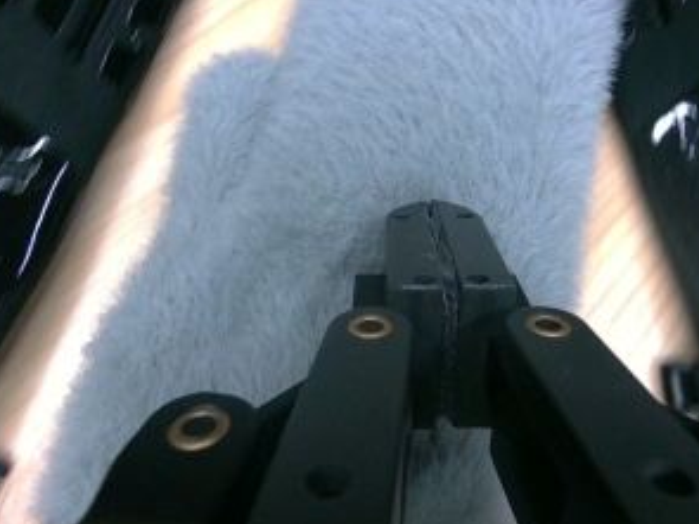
Q: Is the point at x=399, y=333 or is the point at x=465, y=69 the farther one from the camera?
A: For the point at x=399, y=333 versus the point at x=465, y=69, the deeper object is the point at x=465, y=69.
Q: Estimate the camera's range to the point at x=29, y=501.
A: Relative to the camera, the point at x=29, y=501 sits at a depth of 4.7 inches.
Q: Camera-wise, the point at x=332, y=107 or the point at x=494, y=262, which is closer?
A: Of the point at x=332, y=107 and the point at x=494, y=262, nearest the camera position is the point at x=494, y=262.
Q: Taking the point at x=363, y=399 as the reference, how far behind it is the point at x=678, y=378 in depth?
A: The camera's distance to the point at x=678, y=378 is greater than its distance to the point at x=363, y=399 by 2.1 inches.
Q: I'm wondering how far the point at x=494, y=262 is from the point at x=332, y=107.
A: In the real scene, the point at x=332, y=107 and the point at x=494, y=262 are separated by 2.4 inches, point to point.
